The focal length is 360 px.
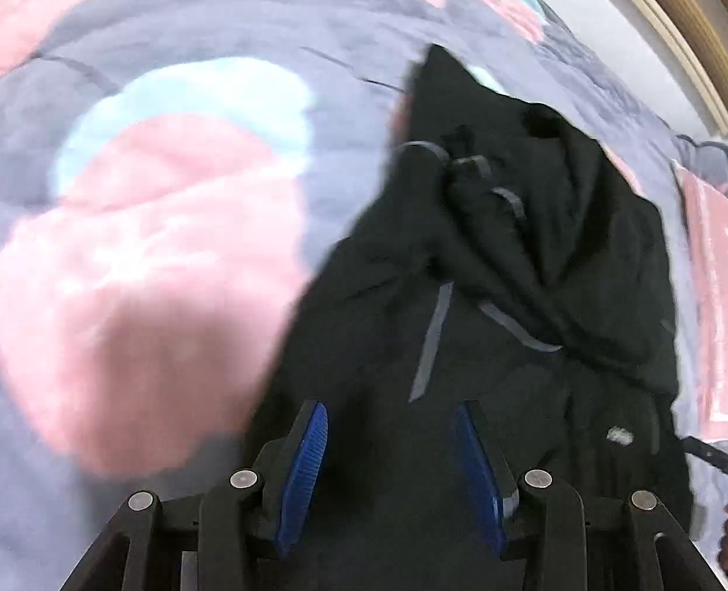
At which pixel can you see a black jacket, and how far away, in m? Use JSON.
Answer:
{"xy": [521, 278], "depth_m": 0.236}

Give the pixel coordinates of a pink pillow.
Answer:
(724, 311)

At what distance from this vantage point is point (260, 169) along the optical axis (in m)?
0.23

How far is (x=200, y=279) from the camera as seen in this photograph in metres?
0.18

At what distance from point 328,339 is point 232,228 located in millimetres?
89

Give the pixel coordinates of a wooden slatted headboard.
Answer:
[724, 2]

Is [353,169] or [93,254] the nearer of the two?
[93,254]

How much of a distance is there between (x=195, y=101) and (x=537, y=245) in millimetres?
282

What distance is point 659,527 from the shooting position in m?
0.04

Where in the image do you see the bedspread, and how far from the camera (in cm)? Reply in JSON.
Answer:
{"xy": [138, 177], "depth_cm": 19.6}

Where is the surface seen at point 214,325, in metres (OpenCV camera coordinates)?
(-0.079, 0.015, 0.181)

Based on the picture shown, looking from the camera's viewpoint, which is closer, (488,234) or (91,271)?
(91,271)

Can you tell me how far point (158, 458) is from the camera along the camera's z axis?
0.490 feet

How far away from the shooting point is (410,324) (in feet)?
0.71

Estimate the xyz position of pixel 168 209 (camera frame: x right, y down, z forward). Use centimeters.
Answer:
(-11.9, -5.3, 19.2)

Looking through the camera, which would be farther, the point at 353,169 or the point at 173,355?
the point at 353,169

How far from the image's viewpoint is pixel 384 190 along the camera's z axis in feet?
0.79

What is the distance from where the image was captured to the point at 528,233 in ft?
0.82

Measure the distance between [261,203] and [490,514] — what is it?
208mm

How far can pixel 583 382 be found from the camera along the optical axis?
0.925 ft

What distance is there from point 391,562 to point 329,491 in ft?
0.19
